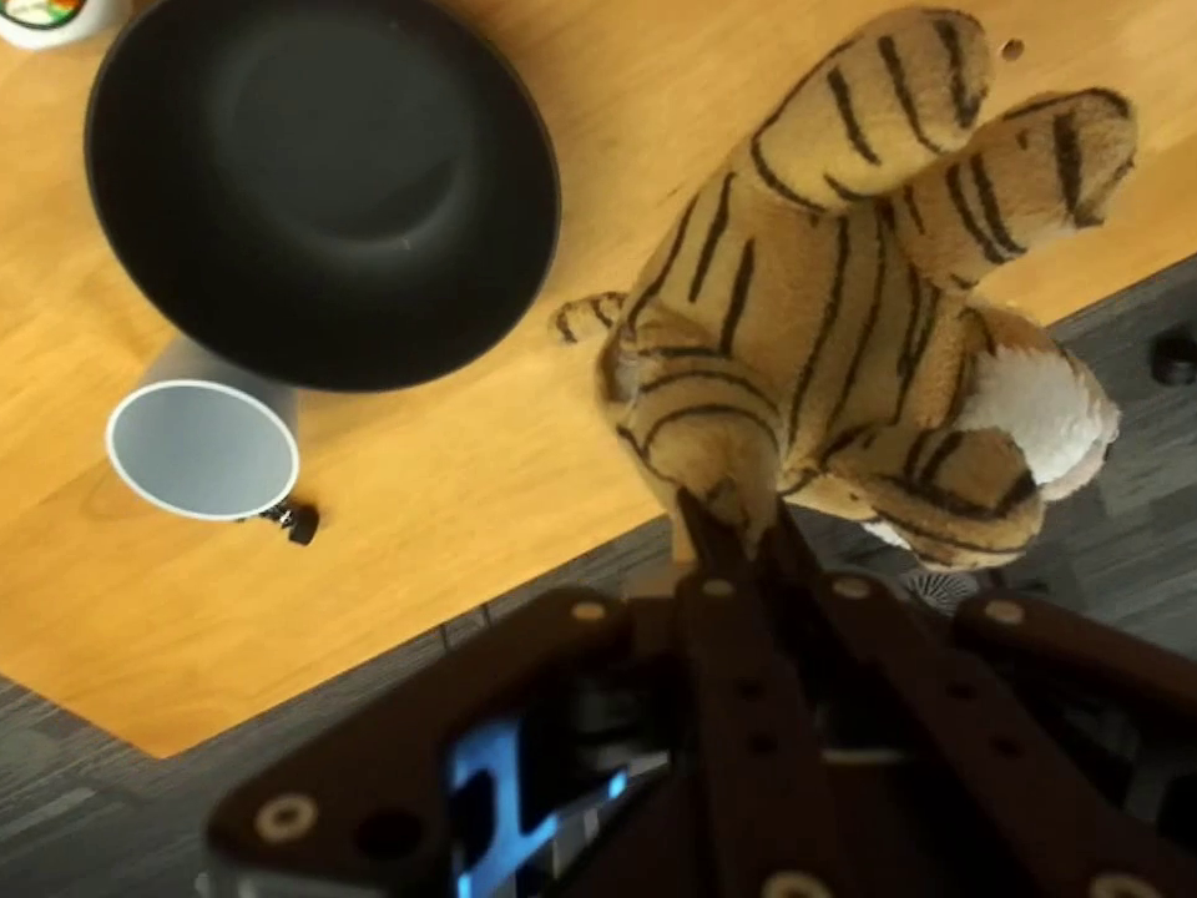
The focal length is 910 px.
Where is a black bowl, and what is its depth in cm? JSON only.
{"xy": [321, 201], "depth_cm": 40.5}
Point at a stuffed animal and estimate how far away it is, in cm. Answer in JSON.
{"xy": [826, 311], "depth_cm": 16.8}
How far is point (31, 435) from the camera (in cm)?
48.8
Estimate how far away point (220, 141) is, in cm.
38.0
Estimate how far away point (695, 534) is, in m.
0.148
